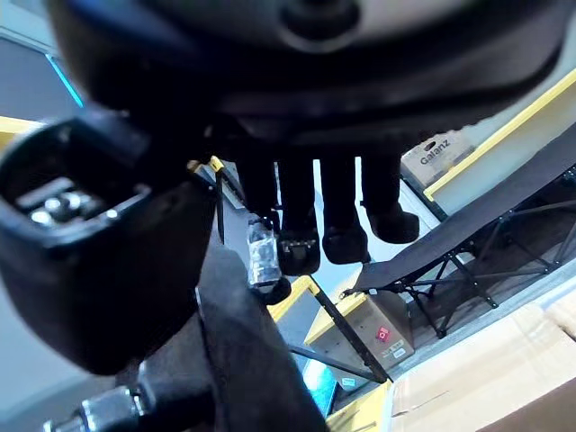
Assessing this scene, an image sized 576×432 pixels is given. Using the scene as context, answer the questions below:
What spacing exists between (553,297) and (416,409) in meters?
0.233

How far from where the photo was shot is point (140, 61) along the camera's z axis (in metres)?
0.046

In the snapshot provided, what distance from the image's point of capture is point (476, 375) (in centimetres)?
33.0

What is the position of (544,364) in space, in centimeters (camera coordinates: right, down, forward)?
(26.0, 14.9, 27.8)

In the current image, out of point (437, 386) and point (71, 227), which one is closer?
point (71, 227)

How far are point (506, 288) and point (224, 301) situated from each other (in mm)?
1696

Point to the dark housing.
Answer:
(242, 360)

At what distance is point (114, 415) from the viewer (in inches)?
3.80

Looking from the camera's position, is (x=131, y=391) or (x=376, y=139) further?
(x=131, y=391)

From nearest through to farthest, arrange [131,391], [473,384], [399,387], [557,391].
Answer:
1. [131,391]
2. [557,391]
3. [473,384]
4. [399,387]

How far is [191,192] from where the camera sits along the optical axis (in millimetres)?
62

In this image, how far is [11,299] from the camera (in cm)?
5.1

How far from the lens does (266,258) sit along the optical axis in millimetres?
107

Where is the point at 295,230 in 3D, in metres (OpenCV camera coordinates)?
(0.000, 0.004, 0.110)

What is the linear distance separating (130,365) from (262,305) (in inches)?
2.38

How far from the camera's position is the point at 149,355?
7.3cm

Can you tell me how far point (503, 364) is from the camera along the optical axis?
1.040 feet

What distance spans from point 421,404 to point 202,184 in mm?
425
